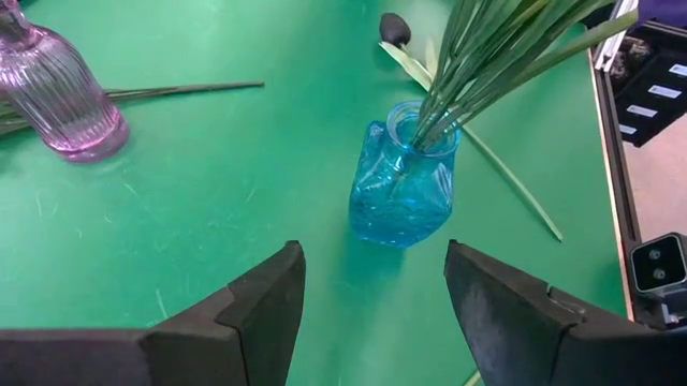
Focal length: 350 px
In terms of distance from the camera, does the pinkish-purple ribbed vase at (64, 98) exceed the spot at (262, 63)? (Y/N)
N

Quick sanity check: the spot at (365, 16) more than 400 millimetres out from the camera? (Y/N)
Y

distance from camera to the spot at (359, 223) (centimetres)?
Approximately 26.4 centimetres.

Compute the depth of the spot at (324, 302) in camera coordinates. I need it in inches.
It's 10.8 inches away.

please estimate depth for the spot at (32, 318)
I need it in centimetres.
Around 24.6 centimetres.

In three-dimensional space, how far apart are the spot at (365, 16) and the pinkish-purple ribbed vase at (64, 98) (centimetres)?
Looks like 36.7 centimetres.

